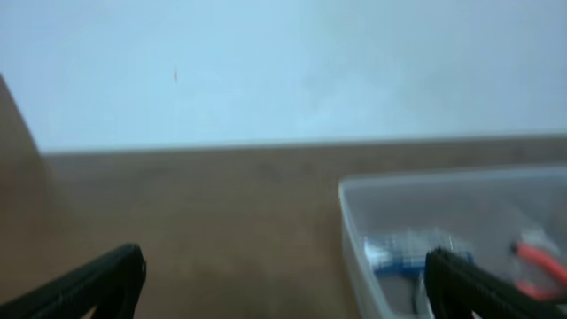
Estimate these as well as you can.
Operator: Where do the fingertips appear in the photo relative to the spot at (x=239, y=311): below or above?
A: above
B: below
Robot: A: above
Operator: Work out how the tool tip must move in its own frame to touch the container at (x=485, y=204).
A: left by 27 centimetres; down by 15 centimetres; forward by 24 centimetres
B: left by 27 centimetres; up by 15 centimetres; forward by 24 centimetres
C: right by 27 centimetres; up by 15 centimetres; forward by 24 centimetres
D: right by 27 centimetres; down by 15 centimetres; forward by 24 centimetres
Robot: D: right by 27 centimetres; down by 15 centimetres; forward by 24 centimetres
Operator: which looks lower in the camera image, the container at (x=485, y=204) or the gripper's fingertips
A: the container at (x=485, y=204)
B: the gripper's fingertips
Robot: B: the gripper's fingertips
